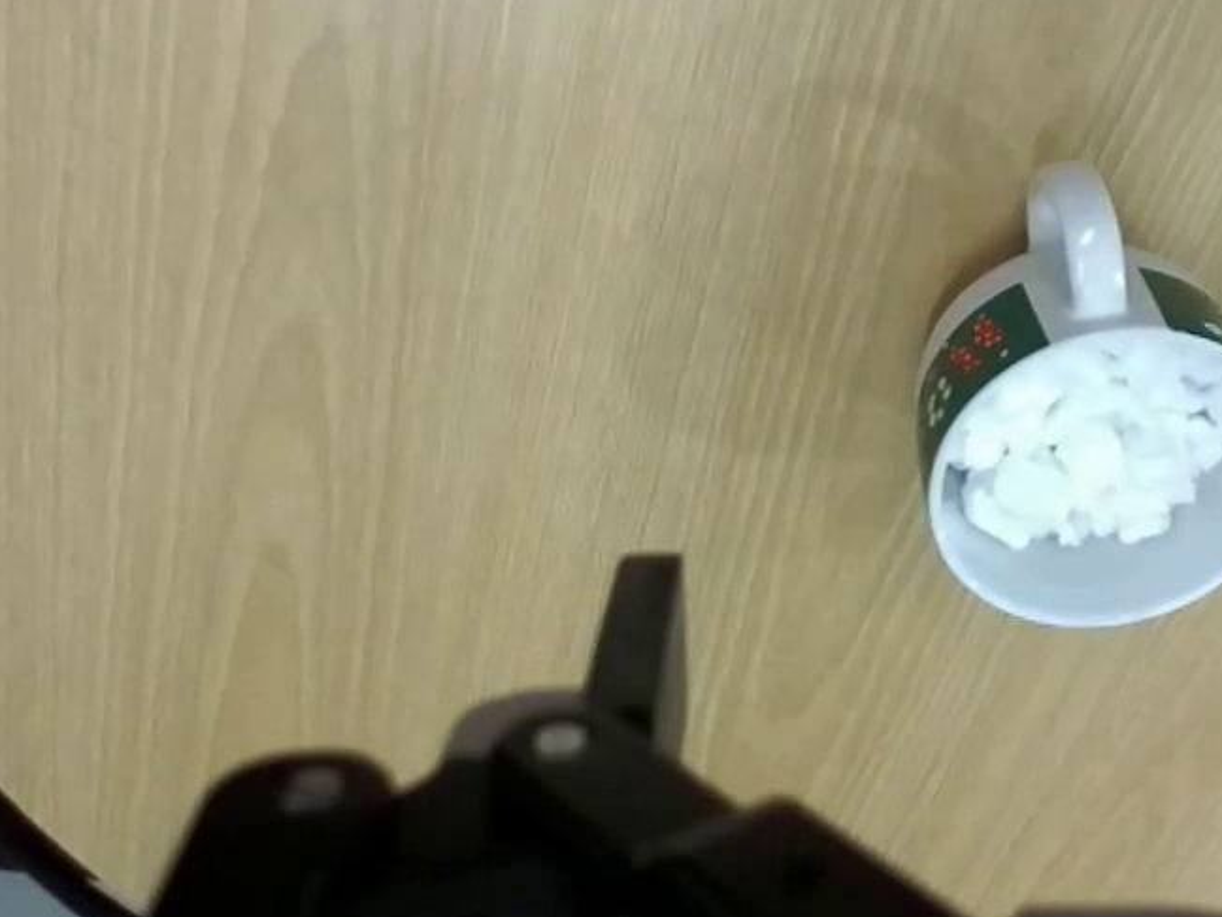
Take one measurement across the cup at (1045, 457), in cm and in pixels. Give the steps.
Actual span ≈ 12.1 cm
Edge pixels: (941, 555), (1214, 301)
Span in pixels = √((1214 - 941)² + (555 - 301)²) = 373 px
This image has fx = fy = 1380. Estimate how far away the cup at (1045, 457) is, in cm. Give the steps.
Distance = focal length × actual span / span in pixels = 1380 × 12.1 / 373 = 44.8 cm
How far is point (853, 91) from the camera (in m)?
0.459
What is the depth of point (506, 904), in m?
0.114
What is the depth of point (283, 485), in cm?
54.0
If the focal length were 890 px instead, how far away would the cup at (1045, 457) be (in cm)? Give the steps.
Distance = focal length × actual span / span in pixels = 890 × 12.1 / 373 = 28.9 cm
